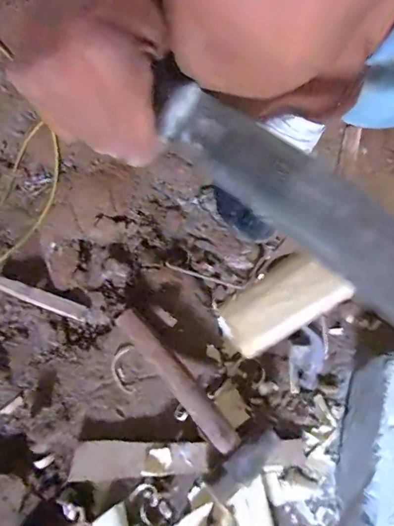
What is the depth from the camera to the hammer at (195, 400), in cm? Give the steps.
Edge pixels: (116, 318), (264, 466)
Actual span across the view: about 24.6 cm
Span in pixels = sqrt((264 - 116)^2 + (466 - 318)^2) = 209 px
Focal length: about 390 px
Depth = focal length * actual span / span in pixels = 390 * 24.6 / 209 = 45.9 cm
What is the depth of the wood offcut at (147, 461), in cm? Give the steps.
Edge pixels: (72, 461), (208, 456)
Actual span across the view: about 15.7 cm
Span in pixels = sqrt((208 - 72)^2 + (461 - 456)^2) = 136 px
Depth = focal length * actual span / span in pixels = 390 * 15.7 / 136 = 45.0 cm
